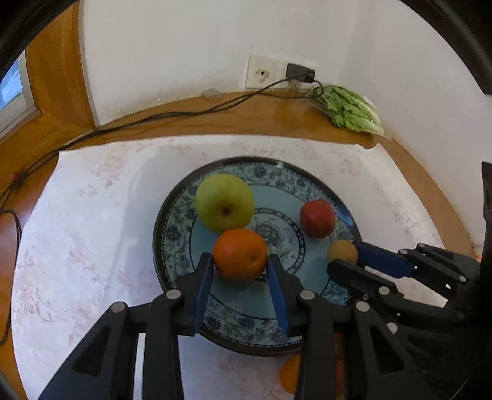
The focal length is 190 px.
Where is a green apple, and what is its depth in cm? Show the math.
Pixel: (224, 202)
Edges: (195, 210), (252, 194)
Apparent span = sqrt((252 - 195)^2 + (210 - 194)^2) = 59 px
Physical span ≈ 4.0 cm
Distance = focal length * physical span / apparent span = 190 * 4.0 / 59 = 12.9 cm
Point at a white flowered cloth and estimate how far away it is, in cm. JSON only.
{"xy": [86, 252], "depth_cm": 12.1}
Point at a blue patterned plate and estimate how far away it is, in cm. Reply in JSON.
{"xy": [240, 321], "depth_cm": 10.9}
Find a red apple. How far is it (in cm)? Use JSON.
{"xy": [316, 218], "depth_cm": 14.2}
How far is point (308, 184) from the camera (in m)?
0.19
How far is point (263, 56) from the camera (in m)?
0.33
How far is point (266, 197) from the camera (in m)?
0.18
